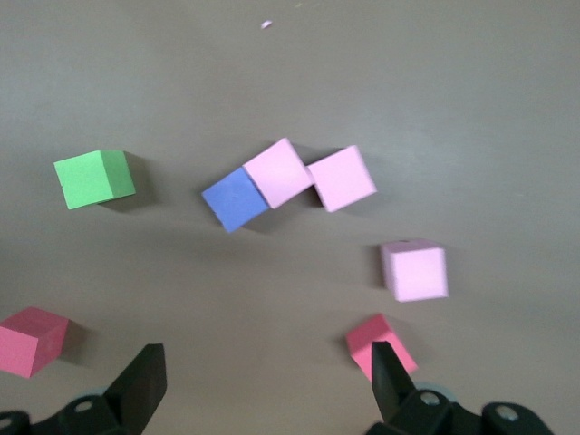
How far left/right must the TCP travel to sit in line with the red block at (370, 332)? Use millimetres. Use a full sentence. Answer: The lateral move that lines the hand up with the red block at (370, 332) is 116 millimetres right.
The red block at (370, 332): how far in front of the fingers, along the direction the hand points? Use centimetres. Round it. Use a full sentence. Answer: Projected onto the approach axis, the distance from the fingertips to the red block at (370, 332) comes to 28 centimetres.
